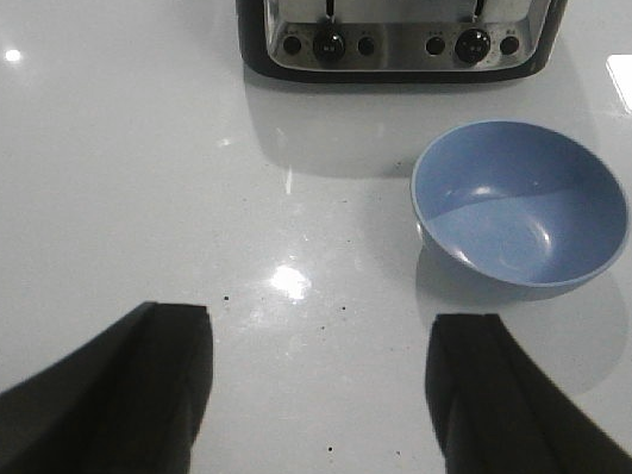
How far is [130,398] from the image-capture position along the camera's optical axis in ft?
0.293

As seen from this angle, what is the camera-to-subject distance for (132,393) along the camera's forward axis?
9.0 cm

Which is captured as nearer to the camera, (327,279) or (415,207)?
(415,207)

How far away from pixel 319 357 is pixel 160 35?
35.8 centimetres

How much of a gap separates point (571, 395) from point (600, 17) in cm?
39.7

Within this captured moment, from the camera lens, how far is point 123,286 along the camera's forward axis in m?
0.394

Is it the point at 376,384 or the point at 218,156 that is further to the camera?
the point at 218,156

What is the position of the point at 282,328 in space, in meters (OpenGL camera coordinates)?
(-0.021, -0.058, -0.376)

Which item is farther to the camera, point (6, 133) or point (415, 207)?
point (6, 133)

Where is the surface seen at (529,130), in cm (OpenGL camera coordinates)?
(14.9, 7.5, -40.5)

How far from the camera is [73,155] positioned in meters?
0.463

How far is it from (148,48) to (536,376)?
1.724 feet

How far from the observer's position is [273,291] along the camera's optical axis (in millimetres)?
391

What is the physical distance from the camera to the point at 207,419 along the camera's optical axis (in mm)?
343

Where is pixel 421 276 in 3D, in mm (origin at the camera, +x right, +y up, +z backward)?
(72, -27, -398)

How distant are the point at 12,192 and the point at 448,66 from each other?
0.352 m

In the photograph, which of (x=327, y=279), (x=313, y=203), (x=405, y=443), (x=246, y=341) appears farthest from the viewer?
(x=313, y=203)

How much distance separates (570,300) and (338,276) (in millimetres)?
154

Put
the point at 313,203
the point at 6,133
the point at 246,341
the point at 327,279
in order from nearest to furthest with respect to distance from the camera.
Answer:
the point at 246,341, the point at 327,279, the point at 313,203, the point at 6,133

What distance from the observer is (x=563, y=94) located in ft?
1.643

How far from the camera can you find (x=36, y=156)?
1.518ft

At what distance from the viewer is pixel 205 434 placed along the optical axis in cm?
33.9

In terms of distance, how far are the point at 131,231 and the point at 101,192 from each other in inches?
1.83
